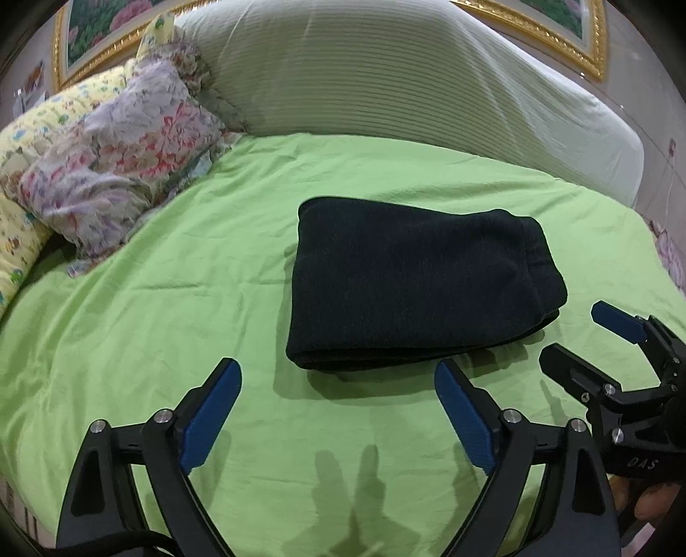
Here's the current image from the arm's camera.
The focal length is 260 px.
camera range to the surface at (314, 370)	7.9 inches.
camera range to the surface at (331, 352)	6.4 inches.
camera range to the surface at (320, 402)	7.2 inches.
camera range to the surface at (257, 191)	13.4 inches.
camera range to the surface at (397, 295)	6.9 inches.
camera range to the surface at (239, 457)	5.8 inches.
